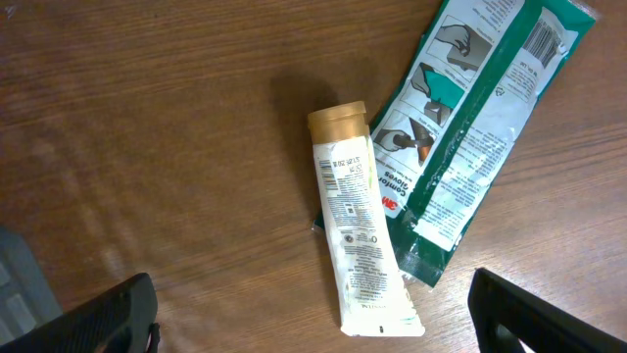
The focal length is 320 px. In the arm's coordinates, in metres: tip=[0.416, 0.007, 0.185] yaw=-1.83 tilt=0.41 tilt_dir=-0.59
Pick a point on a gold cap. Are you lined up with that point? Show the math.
Gold cap: at (338, 122)
Spot straight below the gripper: (283, 198)
Offset right in the image: about 0.039 m
Offset up in the image: about 0.064 m
Image right, in the arm's axes = (cos(yaw), sin(yaw)) = (cos(-1.83), sin(-1.83)) = (-0.256, -0.967)
Image up, in the arm's axes = (-sin(yaw), cos(yaw)) = (0.967, -0.256)
Move = offset right * image right + offset up * image up = 0.039 * (-0.256, -0.967) + 0.064 * (0.967, -0.256) = (0.052, -0.054) m
New position = tip + move = (0.416, 0.007) + (0.052, -0.054) = (0.468, -0.047) m
Distance to move = sqrt(0.052^2 + (-0.054)^2) = 0.075 m
Lined up (within 0.02 m)? 0.075 >= 0.02, so no
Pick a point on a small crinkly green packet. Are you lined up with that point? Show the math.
Small crinkly green packet: at (500, 44)
Spot straight below the gripper: (283, 198)
Offset right in the image: about 0.195 m
Offset up in the image: about 0.143 m
Image right, in the arm's axes = (cos(yaw), sin(yaw)) = (cos(-1.83), sin(-1.83)) = (-0.256, -0.967)
Image up, in the arm's axes = (-sin(yaw), cos(yaw)) = (0.967, -0.256)
Move = offset right * image right + offset up * image up = 0.195 * (-0.256, -0.967) + 0.143 * (0.967, -0.256) = (0.088, -0.225) m
New position = tip + move = (0.416, 0.007) + (0.088, -0.225) = (0.504, -0.218) m
Distance to move = sqrt(0.088^2 + (-0.225)^2) = 0.242 m
Lined up (within 0.02 m)? 0.242 >= 0.02, so no
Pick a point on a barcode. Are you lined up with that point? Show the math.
Barcode: at (543, 42)
Spot straight below the gripper: (283, 198)
Offset right in the image: about 0.240 m
Offset up in the image: about 0.147 m
Image right, in the arm's axes = (cos(yaw), sin(yaw)) = (cos(-1.83), sin(-1.83)) = (-0.256, -0.967)
Image up, in the arm's axes = (-sin(yaw), cos(yaw)) = (0.967, -0.256)
Move = offset right * image right + offset up * image up = 0.240 * (-0.256, -0.967) + 0.147 * (0.967, -0.256) = (0.081, -0.270) m
New position = tip + move = (0.416, 0.007) + (0.081, -0.270) = (0.497, -0.263) m
Distance to move = sqrt(0.081^2 + (-0.270)^2) = 0.282 m
Lined up (within 0.02 m)? 0.282 >= 0.02, so no
